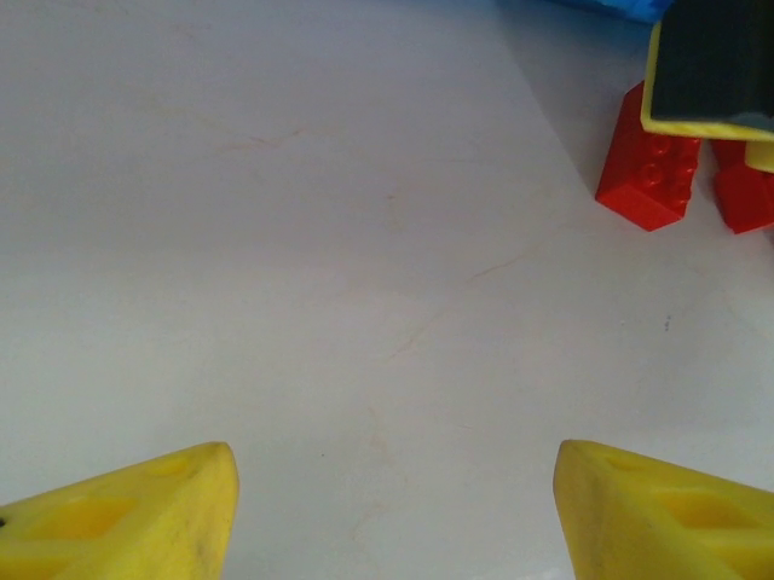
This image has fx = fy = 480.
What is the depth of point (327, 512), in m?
0.15
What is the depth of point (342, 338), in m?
0.17
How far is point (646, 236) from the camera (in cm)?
21.5
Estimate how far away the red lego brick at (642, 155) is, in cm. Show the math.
Physical size ≈ 3.5 cm
Endpoints: (611, 147), (694, 171)
Size in the image = √((694 - 611)² + (171 - 147)²) = 86 px
Distance from the camera = focal length × physical size / size in the image = 480 × 3.5 / 86 = 19.5 cm
